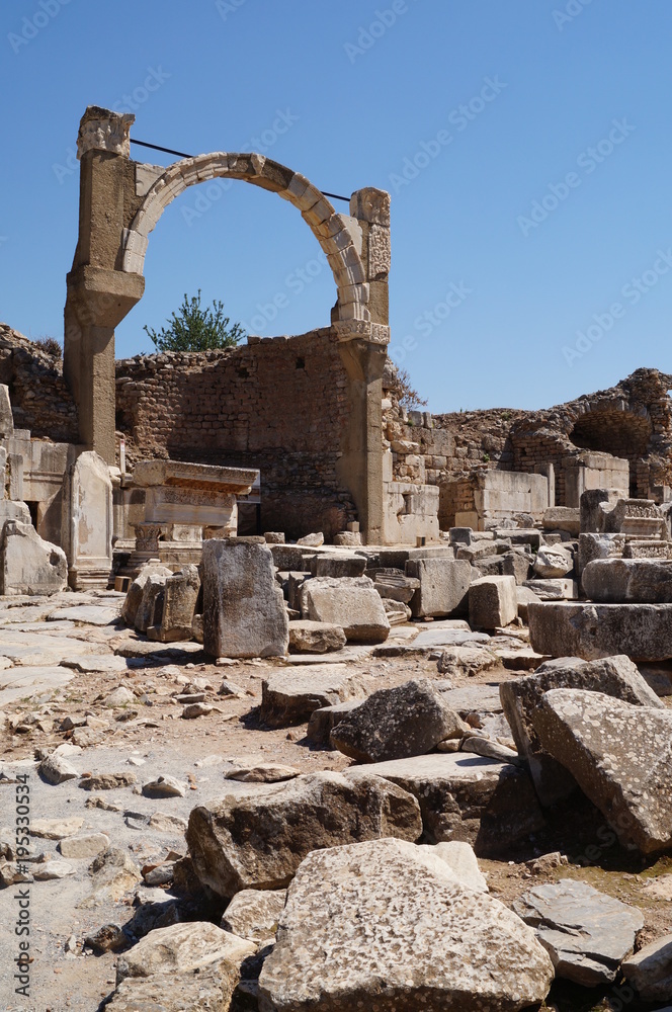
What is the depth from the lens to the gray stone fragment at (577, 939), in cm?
228.7
